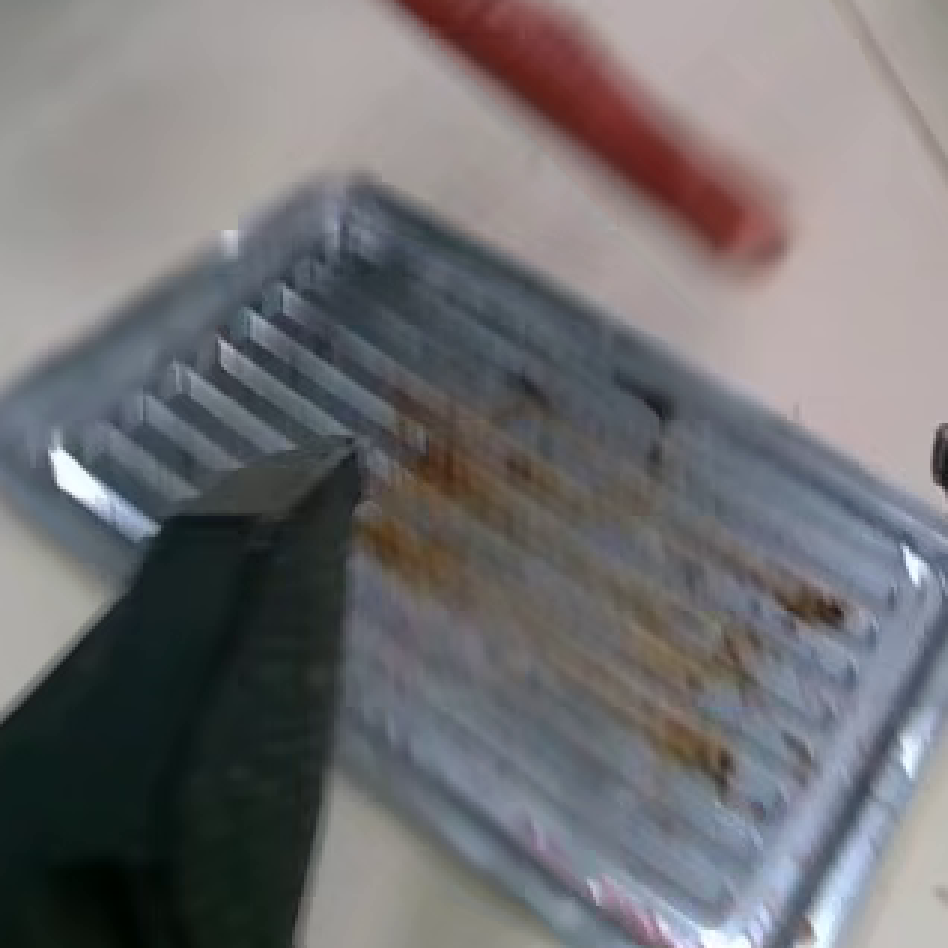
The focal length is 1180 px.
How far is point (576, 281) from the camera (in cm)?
34.1
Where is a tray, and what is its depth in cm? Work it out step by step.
Pixel: (663, 648)
Opposite edges: (155, 289), (890, 828)
Size in pixels = sqrt((890 - 155)^2 + (828 - 289)^2) = 911 px
Physical size: about 22.4 cm
Distance from the camera = focal length * physical size / size in pixels = 1180 * 22.4 / 911 = 29.0 cm
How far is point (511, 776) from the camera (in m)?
0.252
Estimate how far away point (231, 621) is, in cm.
7.0
